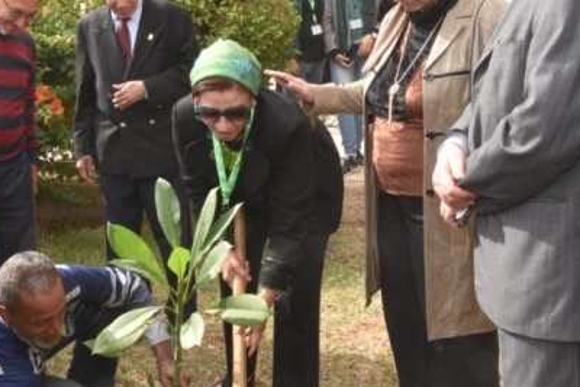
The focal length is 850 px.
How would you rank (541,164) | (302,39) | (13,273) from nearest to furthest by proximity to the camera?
(541,164) < (13,273) < (302,39)

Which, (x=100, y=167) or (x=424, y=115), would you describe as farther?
(x=100, y=167)

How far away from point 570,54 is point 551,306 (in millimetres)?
559

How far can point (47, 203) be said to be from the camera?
6455mm

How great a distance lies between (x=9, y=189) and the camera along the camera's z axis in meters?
3.98

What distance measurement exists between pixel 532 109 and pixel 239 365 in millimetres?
1235

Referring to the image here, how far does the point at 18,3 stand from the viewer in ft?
12.3

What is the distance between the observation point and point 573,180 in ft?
6.38

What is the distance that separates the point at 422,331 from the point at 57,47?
3662mm

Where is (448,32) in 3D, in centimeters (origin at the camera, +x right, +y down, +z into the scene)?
(49, -50, 266)

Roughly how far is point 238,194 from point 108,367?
95cm

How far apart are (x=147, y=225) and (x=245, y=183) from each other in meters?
3.74

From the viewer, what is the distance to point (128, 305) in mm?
3130

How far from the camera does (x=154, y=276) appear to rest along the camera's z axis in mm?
2608

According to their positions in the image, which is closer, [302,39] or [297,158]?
[297,158]

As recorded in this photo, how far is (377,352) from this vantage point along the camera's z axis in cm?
420

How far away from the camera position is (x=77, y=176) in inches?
248

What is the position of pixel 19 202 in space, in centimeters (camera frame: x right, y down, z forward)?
(-132, 4, 405)

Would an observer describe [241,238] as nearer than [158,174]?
Yes

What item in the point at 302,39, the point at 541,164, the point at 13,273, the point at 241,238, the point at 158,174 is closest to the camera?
the point at 541,164

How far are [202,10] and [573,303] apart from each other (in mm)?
4486

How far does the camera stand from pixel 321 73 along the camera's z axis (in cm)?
844

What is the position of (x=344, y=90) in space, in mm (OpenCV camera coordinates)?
(196, -376, 3089)
